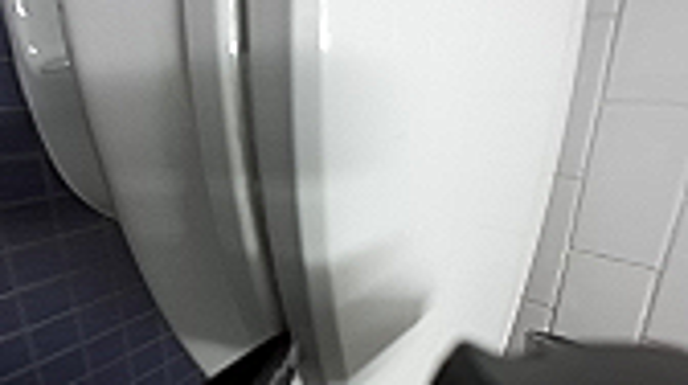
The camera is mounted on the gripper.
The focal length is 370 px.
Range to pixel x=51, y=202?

43.3 cm

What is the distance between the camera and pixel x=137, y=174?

12.4 cm

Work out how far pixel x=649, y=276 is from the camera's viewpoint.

46.6 cm

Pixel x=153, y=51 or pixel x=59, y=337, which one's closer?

pixel x=153, y=51

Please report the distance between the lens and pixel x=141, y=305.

54.0 cm

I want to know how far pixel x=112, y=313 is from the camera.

51.0 cm

